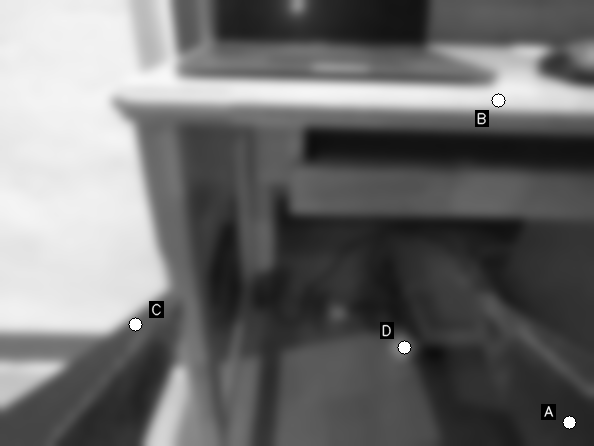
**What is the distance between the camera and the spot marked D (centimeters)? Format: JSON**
{"value_cm": 98.1}

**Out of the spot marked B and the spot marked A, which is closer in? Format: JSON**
{"value": "spot marked A"}

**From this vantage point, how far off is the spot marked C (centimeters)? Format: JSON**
{"value_cm": 8.2}

